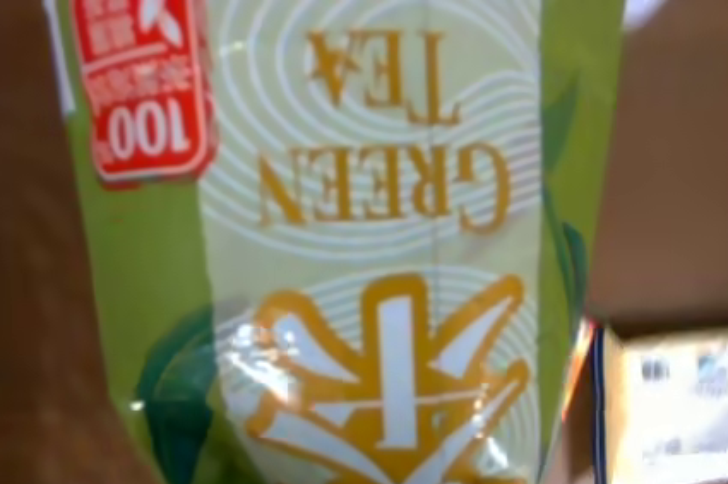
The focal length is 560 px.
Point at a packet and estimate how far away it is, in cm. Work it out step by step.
Pixel: (723, 399)
Endpoints: (718, 330), (725, 480)
Size in the image = sqrt((725 - 718)^2 + (480 - 330)^2) = 150 px
Actual size ≈ 11.4 cm
Distance from the camera = focal length * actual size / size in the image = 560 * 11.4 / 150 = 42.6 cm
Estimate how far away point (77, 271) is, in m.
0.36
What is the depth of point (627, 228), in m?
0.45
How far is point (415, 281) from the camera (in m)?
0.06
